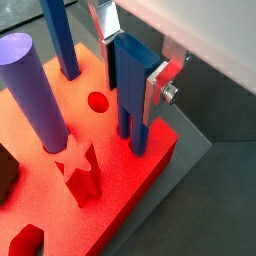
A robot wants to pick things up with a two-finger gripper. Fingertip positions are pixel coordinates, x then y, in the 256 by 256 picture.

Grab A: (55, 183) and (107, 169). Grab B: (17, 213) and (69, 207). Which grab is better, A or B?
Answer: A

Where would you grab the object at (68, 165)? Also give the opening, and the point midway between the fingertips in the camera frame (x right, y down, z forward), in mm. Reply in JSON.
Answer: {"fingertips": [[57, 195], [106, 155]], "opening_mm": 56, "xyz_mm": [-42, 35, 158]}

